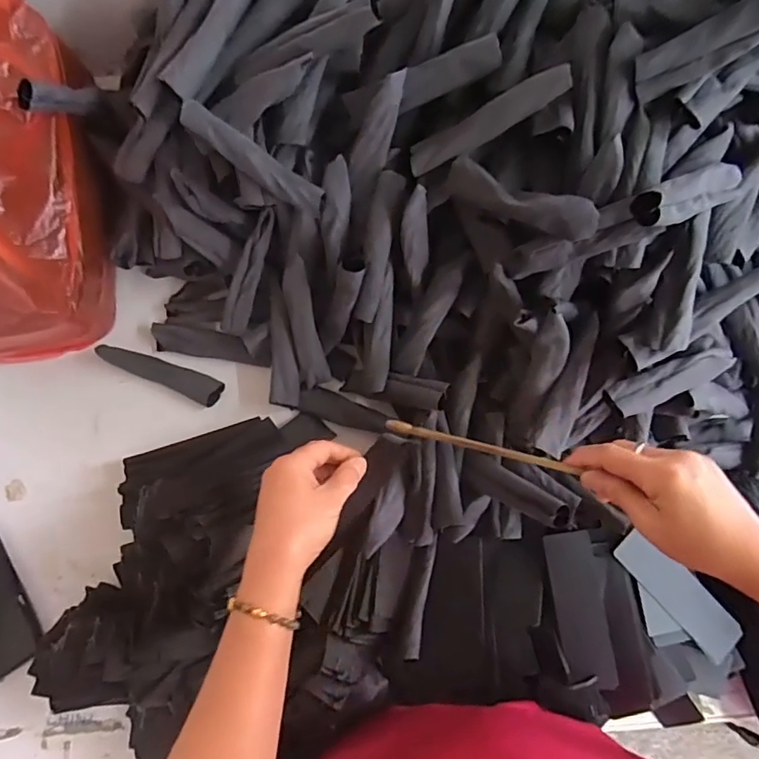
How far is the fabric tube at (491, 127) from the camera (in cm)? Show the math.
Edges: (411, 167), (571, 72)
Real size: about 16.3 cm
Size in the image = sqrt((571 - 411)^2 + (167 - 72)^2) = 186 px
Focal length: about 520 px
Depth = focal length * real size / size in the image = 520 * 16.3 / 186 = 45.6 cm
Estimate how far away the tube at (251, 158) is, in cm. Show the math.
Edges: (181, 111), (320, 208)
Real size: about 16.2 cm
Size in the image = sqrt((320 - 181)^2 + (208 - 111)^2) = 169 px
Depth = focal length * real size / size in the image = 520 * 16.2 / 169 = 49.8 cm
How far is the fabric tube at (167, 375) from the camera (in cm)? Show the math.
Edges: (100, 344), (219, 398)
Real size: about 15.6 cm
Size in the image = sqrt((219 - 100)^2 + (398 - 344)^2) = 131 px
Depth = focal length * real size / size in the image = 520 * 15.6 / 131 = 61.9 cm
